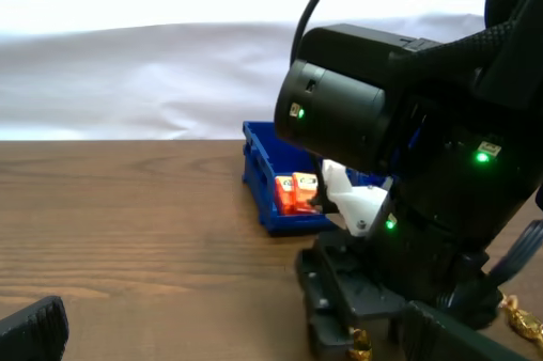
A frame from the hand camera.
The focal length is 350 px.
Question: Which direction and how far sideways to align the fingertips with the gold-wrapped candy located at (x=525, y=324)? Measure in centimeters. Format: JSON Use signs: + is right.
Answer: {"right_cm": 24.8}

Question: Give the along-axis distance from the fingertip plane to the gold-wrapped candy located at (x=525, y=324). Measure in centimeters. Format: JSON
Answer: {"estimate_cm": 16.0}

